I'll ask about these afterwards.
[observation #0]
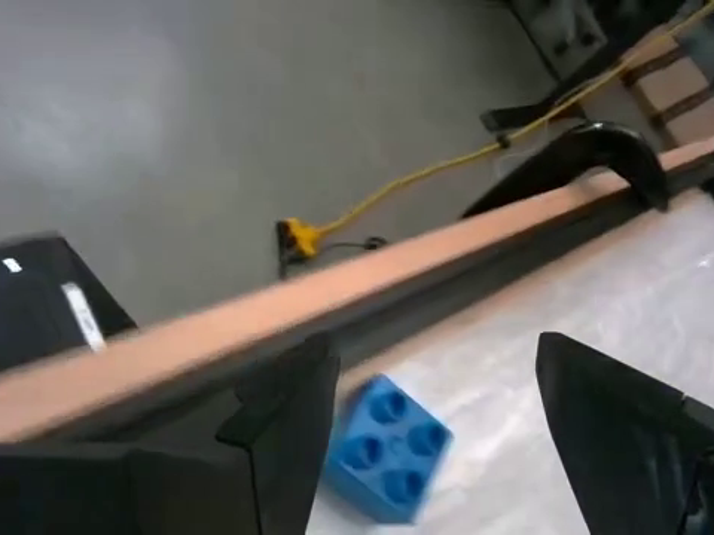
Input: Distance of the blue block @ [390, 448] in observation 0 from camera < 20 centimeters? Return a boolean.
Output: true
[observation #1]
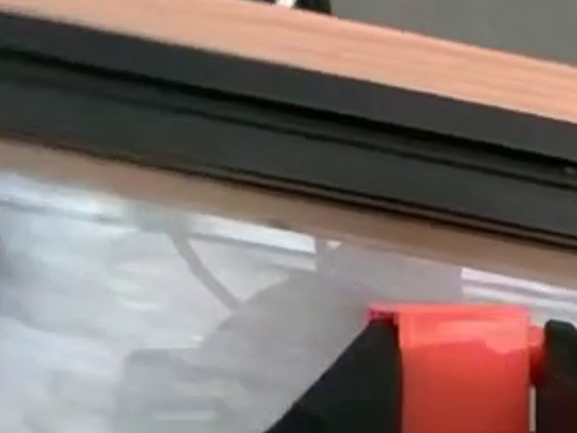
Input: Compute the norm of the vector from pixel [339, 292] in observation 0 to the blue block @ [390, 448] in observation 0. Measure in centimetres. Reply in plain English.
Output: From pixel [339, 292] in observation 0 to the blue block @ [390, 448] in observation 0 it is 5.5 centimeters.
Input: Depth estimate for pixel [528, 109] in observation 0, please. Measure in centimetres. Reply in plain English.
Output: Looking through the camera, pixel [528, 109] in observation 0 is about 199.9 centimeters away.
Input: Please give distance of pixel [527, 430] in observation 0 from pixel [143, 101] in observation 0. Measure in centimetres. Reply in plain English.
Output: In the real scene, pixel [527, 430] in observation 0 and pixel [143, 101] in observation 0 are separated by 122.6 centimeters, point to point.
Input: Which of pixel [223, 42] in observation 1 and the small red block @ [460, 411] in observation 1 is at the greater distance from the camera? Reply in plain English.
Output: Comparing the small red block @ [460, 411] in observation 1 and pixel [223, 42] in observation 1, the more distant object is pixel [223, 42] in observation 1.
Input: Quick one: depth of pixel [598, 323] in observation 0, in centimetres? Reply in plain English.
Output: The estimated depth of pixel [598, 323] in observation 0 from the camera is 25.0 centimeters.
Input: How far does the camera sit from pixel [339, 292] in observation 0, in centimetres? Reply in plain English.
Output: In camera coordinates, pixel [339, 292] in observation 0 has a depth of 17.0 centimeters.
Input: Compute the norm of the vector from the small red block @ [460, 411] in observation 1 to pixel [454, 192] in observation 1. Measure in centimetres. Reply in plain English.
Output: The actual distance between the small red block @ [460, 411] in observation 1 and pixel [454, 192] in observation 1 is close to 4.0 centimeters.
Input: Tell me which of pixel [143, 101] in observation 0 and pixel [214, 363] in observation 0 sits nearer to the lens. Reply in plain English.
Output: Measured from the camera, the closer of pixel [143, 101] in observation 0 and pixel [214, 363] in observation 0 is pixel [214, 363] in observation 0.
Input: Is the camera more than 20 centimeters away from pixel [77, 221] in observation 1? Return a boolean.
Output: false
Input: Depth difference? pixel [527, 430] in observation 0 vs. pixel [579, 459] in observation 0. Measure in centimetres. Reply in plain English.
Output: The front-to-back separation from pixel [579, 459] in observation 0 back to pixel [527, 430] in observation 0 is 11.4 centimeters.
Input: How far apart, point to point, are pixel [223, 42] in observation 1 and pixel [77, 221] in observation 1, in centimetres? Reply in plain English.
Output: The 3D distance between pixel [223, 42] in observation 1 and pixel [77, 221] in observation 1 comes to 4.5 centimeters.
